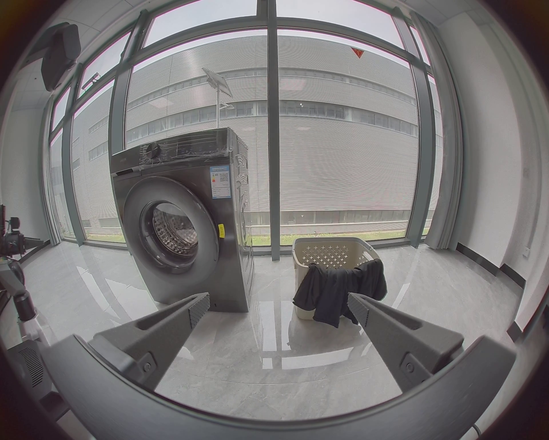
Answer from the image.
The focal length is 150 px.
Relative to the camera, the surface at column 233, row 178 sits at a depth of 479 mm.
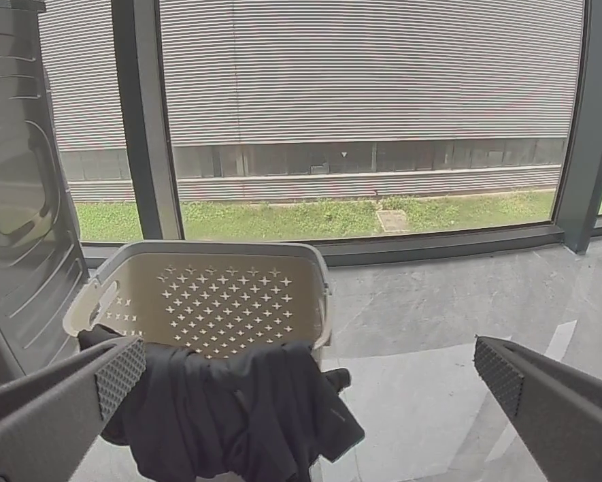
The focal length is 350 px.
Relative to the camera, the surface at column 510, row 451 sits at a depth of 601 mm.
